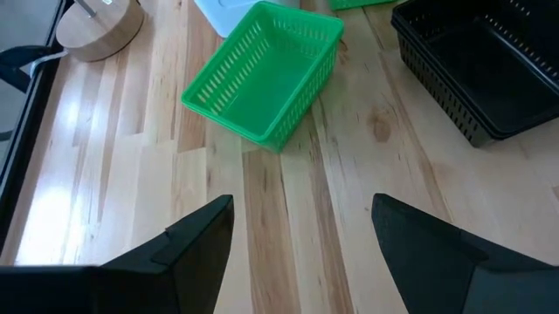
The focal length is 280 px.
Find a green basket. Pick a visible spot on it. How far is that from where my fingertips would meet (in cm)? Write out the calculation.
Where the fingertips would meet: pixel (307, 208), depth ≈ 11.0 cm
Green basket: pixel (255, 87), depth ≈ 35.5 cm
Forward = object depth - fingertip depth = 35.5 - 11.0 = 24.5 cm
Right of the fingertips ≈ -4.3 cm
Down from the fingertips ≈ -10.9 cm
Total distance = √(forward² + right² + down²) = √(24.5² + (-4.3)² + (-10.9)²) = 27.2 cm
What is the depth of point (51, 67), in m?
0.474
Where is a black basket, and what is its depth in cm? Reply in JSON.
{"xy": [480, 44], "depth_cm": 30.5}
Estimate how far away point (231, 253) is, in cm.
27.9
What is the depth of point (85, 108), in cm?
42.1
